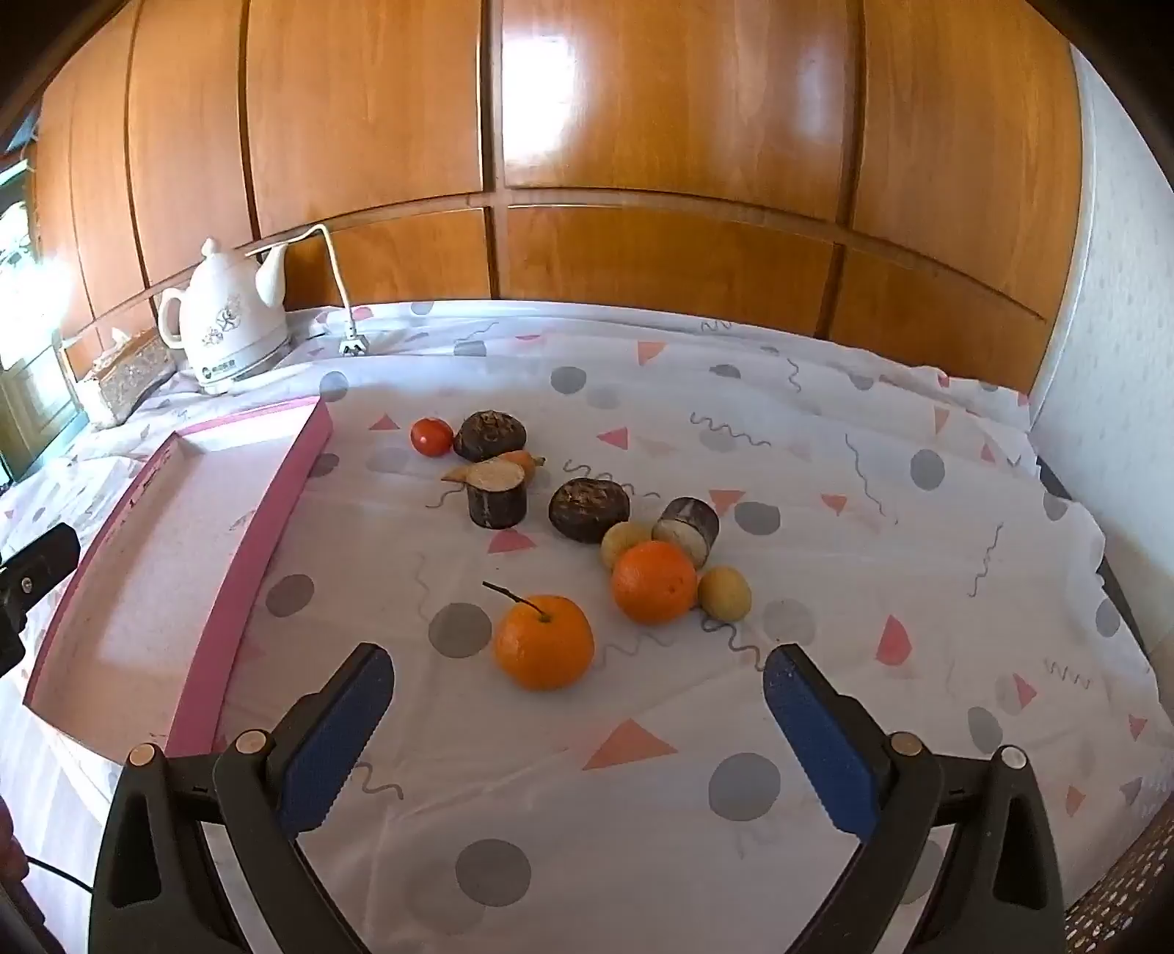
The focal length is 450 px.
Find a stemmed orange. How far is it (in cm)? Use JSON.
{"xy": [543, 643], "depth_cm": 17.2}
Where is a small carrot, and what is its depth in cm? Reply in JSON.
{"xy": [524, 459], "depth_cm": 28.1}
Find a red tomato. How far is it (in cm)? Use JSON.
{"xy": [431, 435], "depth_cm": 30.1}
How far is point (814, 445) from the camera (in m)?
0.319
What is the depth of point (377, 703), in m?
0.096
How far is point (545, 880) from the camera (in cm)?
12.3
